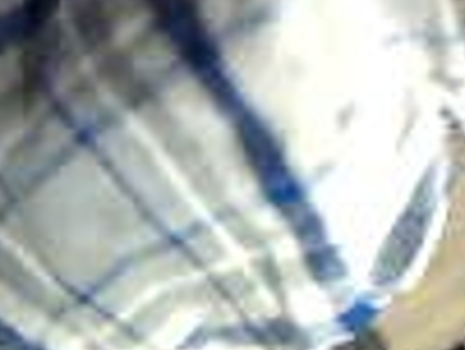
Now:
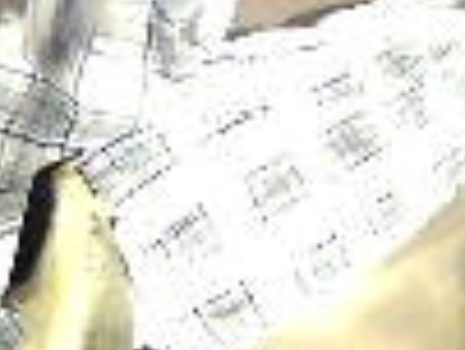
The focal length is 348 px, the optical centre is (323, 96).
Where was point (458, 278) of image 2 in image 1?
out of view
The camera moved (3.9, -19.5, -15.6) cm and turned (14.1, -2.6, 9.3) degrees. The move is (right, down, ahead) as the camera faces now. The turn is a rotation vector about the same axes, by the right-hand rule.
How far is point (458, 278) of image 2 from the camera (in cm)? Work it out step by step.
Same point in image 1: out of view, so can't triangulate
Depth ≈ 33.0 cm
